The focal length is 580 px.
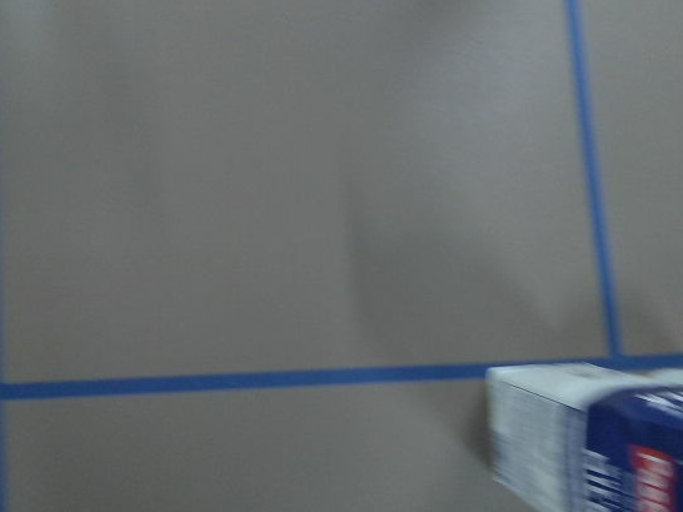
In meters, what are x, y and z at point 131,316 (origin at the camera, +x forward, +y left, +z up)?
(0.357, 0.130, -0.037)

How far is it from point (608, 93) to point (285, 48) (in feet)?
0.75

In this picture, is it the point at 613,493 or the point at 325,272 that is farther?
the point at 325,272

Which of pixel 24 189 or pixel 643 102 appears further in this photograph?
pixel 643 102

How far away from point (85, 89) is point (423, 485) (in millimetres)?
331

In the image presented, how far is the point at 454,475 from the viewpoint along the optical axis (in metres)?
0.38

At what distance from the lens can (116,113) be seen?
363mm

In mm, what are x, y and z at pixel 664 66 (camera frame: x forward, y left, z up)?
(425, -234, 137)

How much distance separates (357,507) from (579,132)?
0.964 ft

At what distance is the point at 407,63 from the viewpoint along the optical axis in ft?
1.29

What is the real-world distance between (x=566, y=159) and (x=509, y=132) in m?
0.04

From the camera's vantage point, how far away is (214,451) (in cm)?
36.0

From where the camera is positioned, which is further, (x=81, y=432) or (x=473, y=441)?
(x=473, y=441)

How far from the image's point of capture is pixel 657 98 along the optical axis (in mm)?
422

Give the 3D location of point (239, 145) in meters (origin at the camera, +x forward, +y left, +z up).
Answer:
(0.374, 0.066, 0.071)

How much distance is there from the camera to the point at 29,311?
1.142 ft

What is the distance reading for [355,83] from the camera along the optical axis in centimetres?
38.8

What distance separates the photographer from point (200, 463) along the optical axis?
35.8 centimetres

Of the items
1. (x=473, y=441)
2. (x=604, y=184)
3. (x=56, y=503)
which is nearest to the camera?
(x=56, y=503)

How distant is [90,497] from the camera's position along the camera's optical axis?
347 millimetres

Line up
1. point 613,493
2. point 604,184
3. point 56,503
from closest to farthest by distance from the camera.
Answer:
point 613,493, point 56,503, point 604,184

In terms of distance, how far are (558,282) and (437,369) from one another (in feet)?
0.34

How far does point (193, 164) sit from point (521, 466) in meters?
0.28
